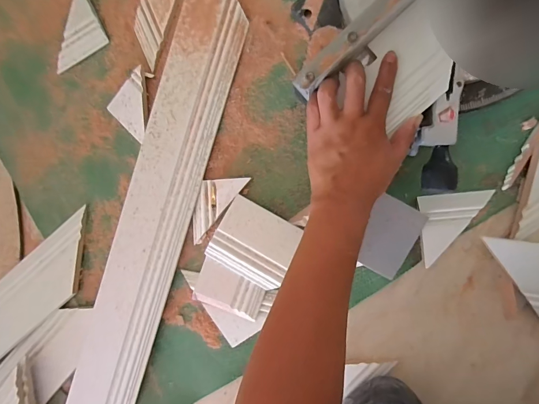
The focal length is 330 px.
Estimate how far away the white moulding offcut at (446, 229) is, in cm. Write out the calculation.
Opposite edges: (426, 195), (426, 268)
Physical size ≈ 10.0 cm
Apparent size = 268 − 195 = 73 px
Depth = focal length × physical size / apparent size = 330 × 10.0 / 73 = 45.2 cm
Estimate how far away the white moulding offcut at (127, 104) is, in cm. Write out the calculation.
Opposite edges: (135, 67), (140, 143)
Physical size ≈ 11.4 cm
Apparent size = √((140 − 135)² + (143 − 67)²) = 76 px
Depth = focal length × physical size / apparent size = 330 × 11.4 / 76 = 49.5 cm
